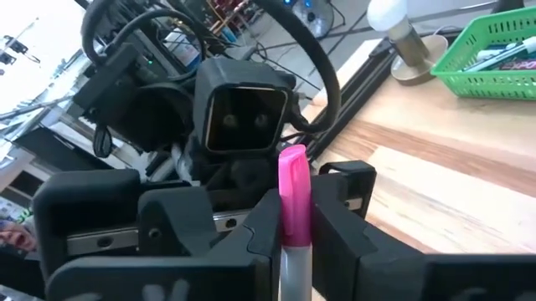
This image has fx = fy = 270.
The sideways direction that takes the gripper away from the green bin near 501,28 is left.
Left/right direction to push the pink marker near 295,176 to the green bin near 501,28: right.
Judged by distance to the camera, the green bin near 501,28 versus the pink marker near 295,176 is farther.
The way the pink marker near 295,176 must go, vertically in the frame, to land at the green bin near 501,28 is up.
